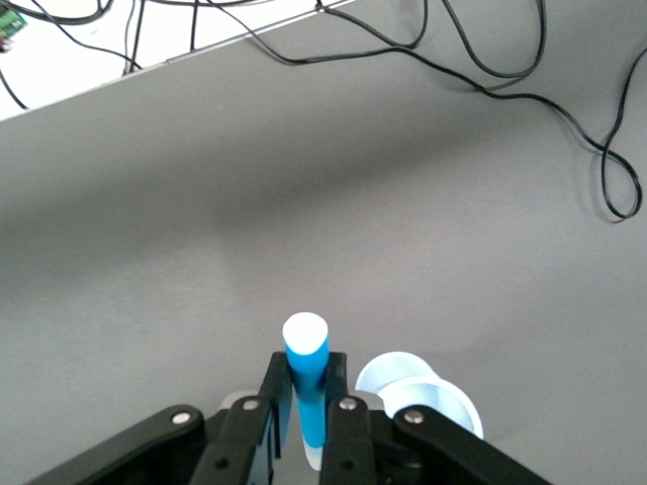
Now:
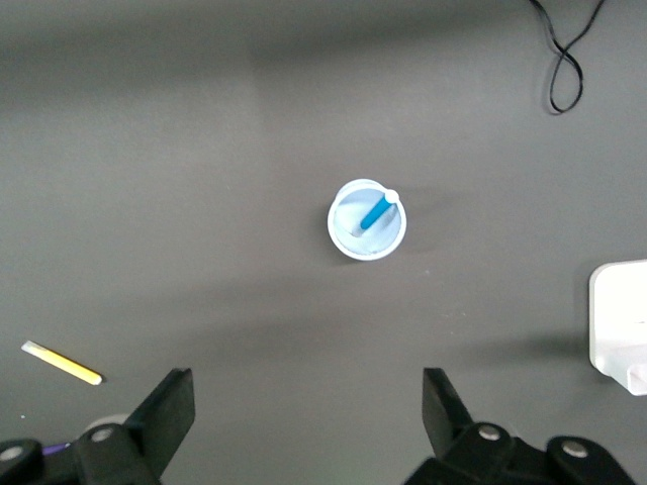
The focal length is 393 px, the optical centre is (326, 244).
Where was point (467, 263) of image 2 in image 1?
[567, 447]
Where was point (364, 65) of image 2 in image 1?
[361, 205]
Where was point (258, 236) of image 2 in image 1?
hidden
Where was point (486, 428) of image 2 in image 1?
on the gripper
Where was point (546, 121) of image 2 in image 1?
[610, 232]
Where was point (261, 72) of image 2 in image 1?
[229, 235]
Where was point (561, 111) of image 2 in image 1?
[624, 217]
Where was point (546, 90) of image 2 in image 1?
[596, 195]
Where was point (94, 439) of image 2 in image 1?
on the gripper
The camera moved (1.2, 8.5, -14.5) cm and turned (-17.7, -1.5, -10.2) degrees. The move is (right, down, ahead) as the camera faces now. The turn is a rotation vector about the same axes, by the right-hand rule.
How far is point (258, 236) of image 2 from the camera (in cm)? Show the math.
In image 1: hidden, so can't triangulate
Estimated depth: about 56.8 cm
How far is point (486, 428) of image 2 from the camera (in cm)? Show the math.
In image 1: it moves with the camera, so can't triangulate
Estimated depth: about 10.6 cm
